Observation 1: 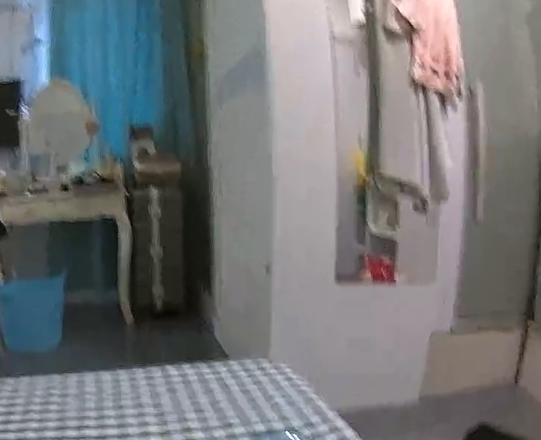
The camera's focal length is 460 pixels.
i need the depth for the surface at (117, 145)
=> 2.64 meters.
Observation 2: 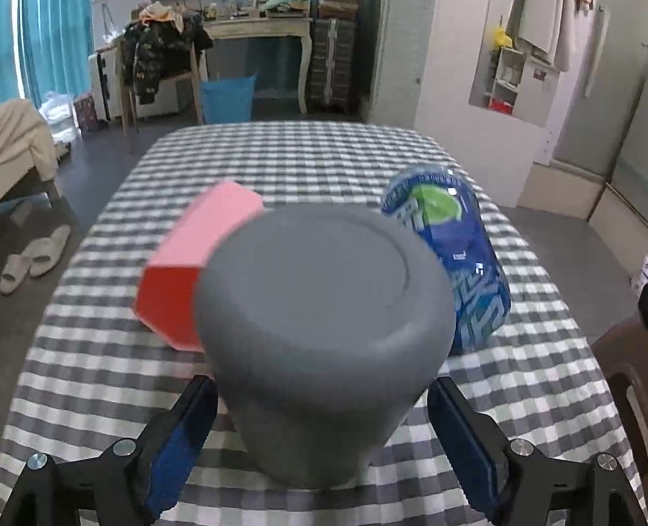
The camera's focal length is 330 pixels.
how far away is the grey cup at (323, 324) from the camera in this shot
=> 0.07 meters.
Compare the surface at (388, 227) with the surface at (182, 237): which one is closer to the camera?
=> The surface at (388, 227).
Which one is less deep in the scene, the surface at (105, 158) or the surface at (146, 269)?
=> The surface at (146, 269).
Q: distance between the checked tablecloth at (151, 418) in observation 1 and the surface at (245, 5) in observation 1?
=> 1.45 meters.
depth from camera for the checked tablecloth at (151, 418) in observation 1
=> 0.41 meters.
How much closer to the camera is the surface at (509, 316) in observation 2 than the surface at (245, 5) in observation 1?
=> 1.31 meters.
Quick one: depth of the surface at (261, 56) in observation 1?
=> 1.38 meters.
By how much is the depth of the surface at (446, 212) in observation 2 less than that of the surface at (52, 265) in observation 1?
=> 2.37 meters.
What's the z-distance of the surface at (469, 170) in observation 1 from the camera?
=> 1.60 meters.
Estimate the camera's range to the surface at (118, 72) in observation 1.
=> 2.64 meters.
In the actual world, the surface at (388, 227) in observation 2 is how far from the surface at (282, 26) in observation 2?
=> 2.29 meters.
